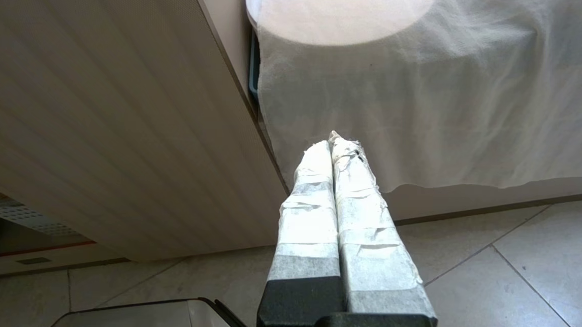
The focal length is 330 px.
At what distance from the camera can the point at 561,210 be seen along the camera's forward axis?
682mm

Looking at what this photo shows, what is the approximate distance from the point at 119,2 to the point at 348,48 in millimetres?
225

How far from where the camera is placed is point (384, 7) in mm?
384

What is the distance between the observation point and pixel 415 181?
541 millimetres

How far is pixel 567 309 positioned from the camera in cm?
58.0

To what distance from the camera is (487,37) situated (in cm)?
36.9

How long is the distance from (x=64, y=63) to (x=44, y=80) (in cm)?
3.6

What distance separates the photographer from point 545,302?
593mm

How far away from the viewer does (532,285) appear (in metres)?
0.61

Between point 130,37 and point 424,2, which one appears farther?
point 424,2

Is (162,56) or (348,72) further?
(348,72)

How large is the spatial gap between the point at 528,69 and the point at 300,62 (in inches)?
11.03

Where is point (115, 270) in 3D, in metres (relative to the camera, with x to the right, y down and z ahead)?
(-0.446, 0.272, 0.843)

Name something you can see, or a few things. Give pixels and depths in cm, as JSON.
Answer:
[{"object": "draped cloth", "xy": [434, 99], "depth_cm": 40.4}]

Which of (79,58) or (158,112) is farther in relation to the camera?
(158,112)

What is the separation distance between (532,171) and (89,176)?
69.8 centimetres

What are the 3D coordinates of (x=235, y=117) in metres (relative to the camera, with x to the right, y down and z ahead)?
(-0.066, -0.057, 0.403)

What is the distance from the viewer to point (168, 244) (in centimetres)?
70.8
